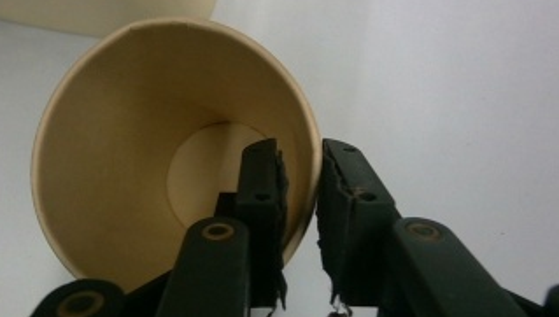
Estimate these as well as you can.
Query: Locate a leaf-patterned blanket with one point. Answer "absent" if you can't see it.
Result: absent
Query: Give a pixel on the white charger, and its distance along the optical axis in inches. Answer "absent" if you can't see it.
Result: absent
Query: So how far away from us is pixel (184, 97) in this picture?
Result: approx. 5.1 inches
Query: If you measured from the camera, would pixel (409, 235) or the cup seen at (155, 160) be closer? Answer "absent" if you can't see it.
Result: pixel (409, 235)
